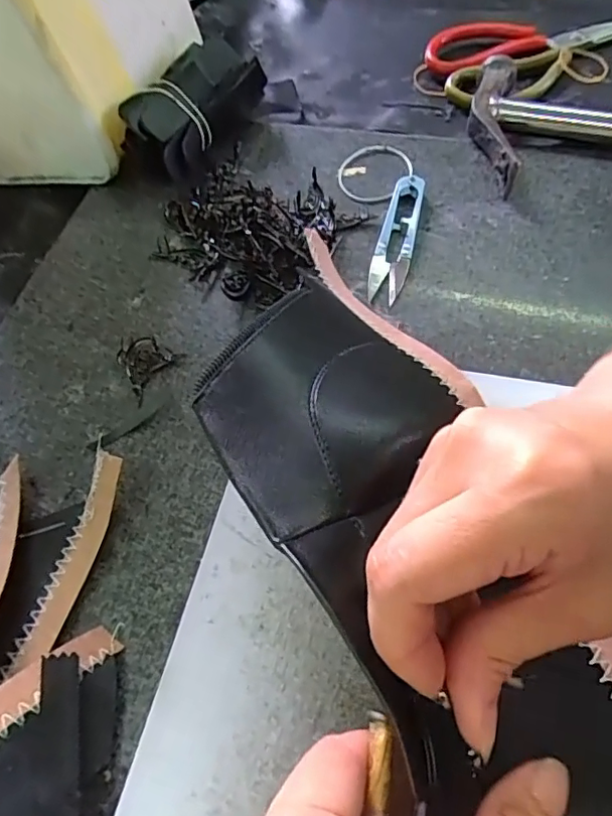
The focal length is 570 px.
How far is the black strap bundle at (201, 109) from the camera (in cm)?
40.7
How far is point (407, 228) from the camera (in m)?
0.355
